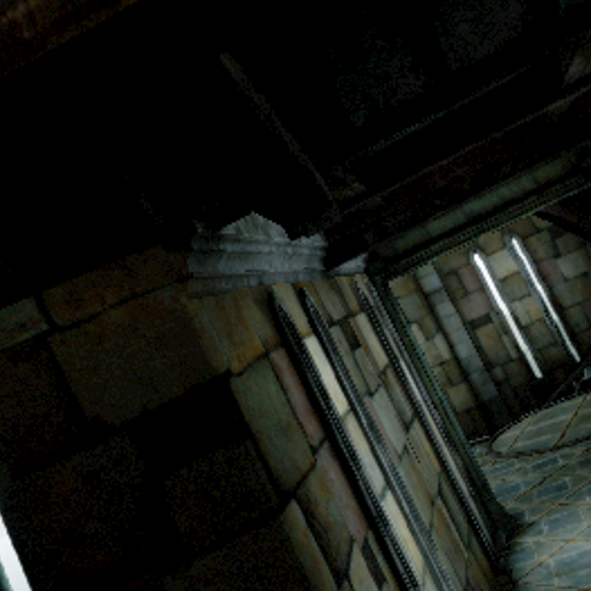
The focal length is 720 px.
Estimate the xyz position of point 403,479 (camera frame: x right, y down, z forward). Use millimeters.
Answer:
(868, 1552, 6246)

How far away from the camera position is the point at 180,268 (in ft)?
12.9

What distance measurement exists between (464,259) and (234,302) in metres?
15.1

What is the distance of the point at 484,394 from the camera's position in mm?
18456

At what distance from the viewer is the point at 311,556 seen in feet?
12.5

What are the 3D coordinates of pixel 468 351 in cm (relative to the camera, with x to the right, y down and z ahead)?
(415, 140, 1853)

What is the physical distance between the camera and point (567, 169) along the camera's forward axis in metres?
9.68

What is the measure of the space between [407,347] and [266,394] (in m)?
6.10

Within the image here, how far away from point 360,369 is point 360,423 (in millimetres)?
1097

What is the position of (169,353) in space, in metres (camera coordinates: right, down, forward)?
(-0.67, 0.31, 3.72)

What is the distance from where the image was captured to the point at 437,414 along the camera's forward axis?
31.4ft

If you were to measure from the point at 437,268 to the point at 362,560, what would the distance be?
15.0m

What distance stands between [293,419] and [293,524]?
2.28ft

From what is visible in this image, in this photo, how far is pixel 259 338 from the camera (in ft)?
14.5

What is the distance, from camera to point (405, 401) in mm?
8135

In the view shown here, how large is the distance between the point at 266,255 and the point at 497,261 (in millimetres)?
14400

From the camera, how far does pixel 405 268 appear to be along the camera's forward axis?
1024 cm

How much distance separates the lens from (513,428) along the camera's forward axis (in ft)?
50.4
